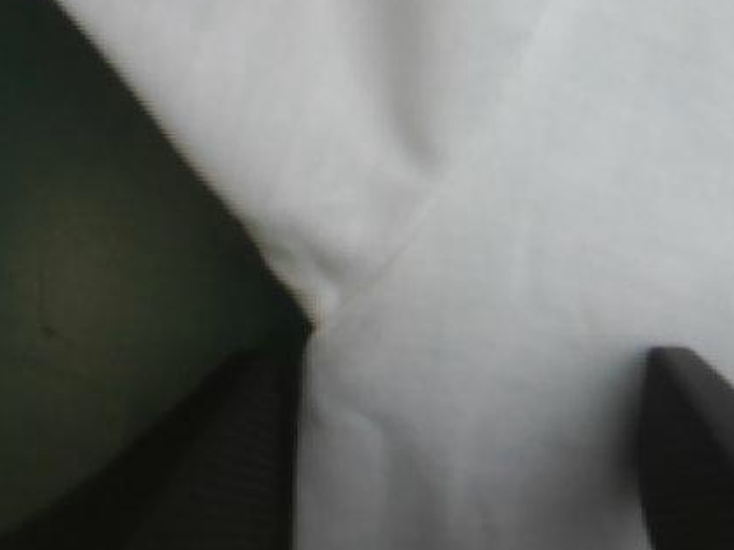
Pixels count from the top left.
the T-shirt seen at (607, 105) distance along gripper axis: 1.3 cm.
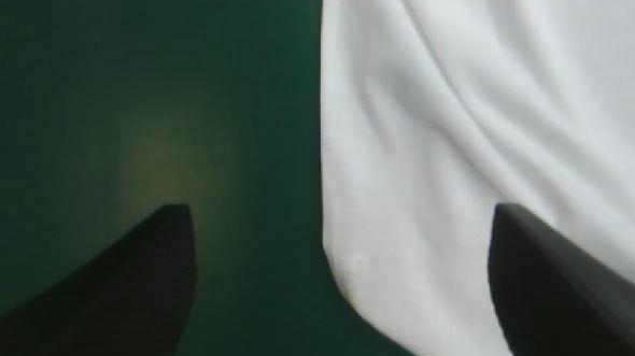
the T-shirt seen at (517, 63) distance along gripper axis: 14.6 cm.
